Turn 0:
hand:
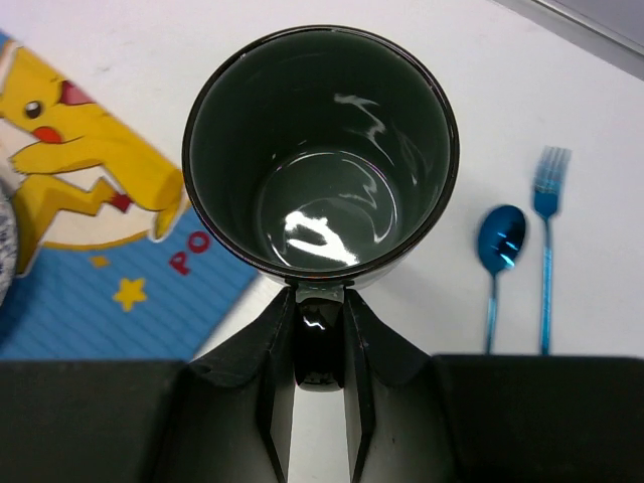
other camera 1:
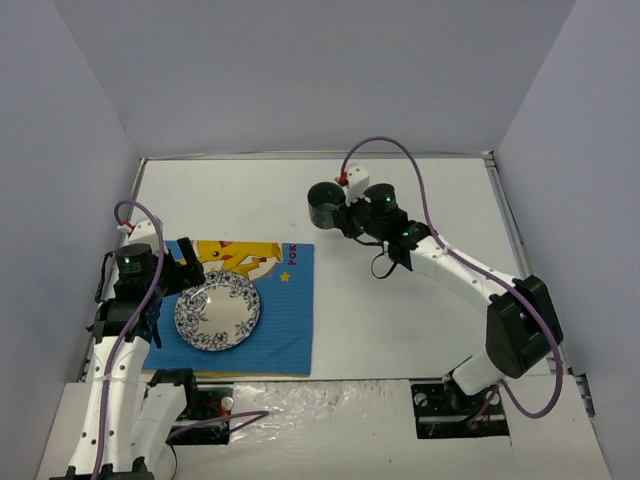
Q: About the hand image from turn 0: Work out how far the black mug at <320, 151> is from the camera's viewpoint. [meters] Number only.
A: 0.183
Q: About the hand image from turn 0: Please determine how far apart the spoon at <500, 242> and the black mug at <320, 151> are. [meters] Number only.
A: 0.198
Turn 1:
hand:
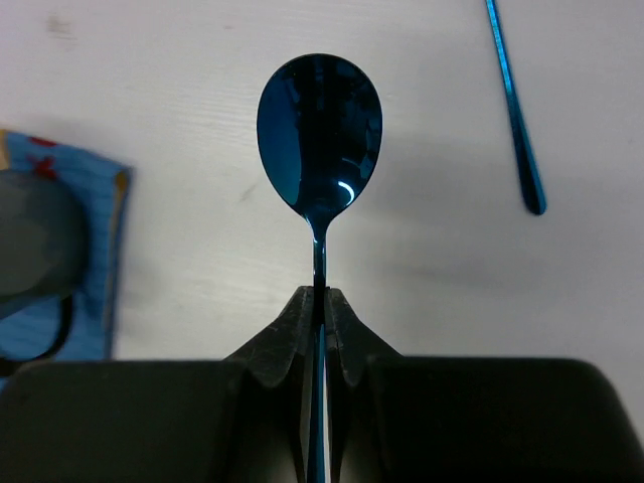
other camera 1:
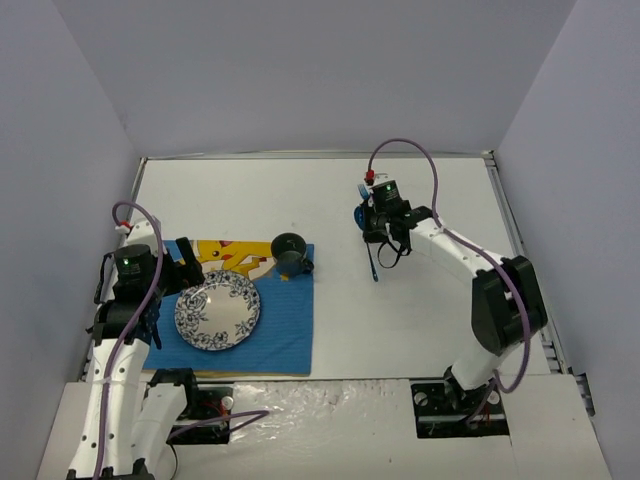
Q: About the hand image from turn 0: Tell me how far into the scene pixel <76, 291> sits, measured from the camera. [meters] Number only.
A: 0.320
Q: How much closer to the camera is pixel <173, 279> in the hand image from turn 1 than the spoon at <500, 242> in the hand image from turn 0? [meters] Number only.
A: 0.056
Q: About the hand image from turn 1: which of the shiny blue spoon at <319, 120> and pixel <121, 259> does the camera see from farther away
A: pixel <121, 259>
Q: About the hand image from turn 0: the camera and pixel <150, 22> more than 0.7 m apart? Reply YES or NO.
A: NO.
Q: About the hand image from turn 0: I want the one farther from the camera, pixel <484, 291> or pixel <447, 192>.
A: pixel <484, 291>
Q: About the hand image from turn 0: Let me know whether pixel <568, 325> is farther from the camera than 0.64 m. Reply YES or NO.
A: NO.
